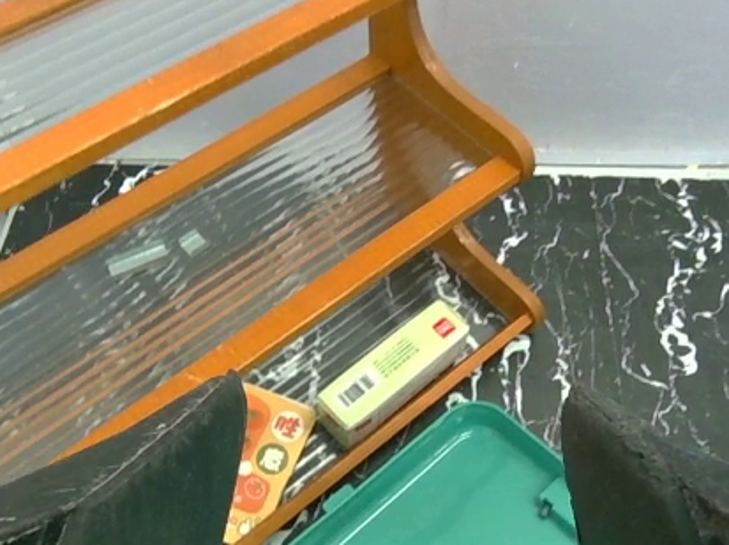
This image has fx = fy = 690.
Figure out the distance from the fingertips to the orange wooden rack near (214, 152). Answer in inches. Answer in JSON.
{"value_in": 12.9}
Does the end effector need a leftward or rightward shift to align with the orange card? Answer in JSON.
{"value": "left"}
What distance is the pale green box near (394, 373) from the camera at, in inches? Answer in JSON.
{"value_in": 18.3}
How far forward until the jaws are level with the orange card, in inches? Answer in JSON.
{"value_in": 6.0}
how much do we shift the wrist sideways to center the fingers on the pale green box
Answer in inches. Answer in JSON. Use signs: + is right.
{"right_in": -0.3}
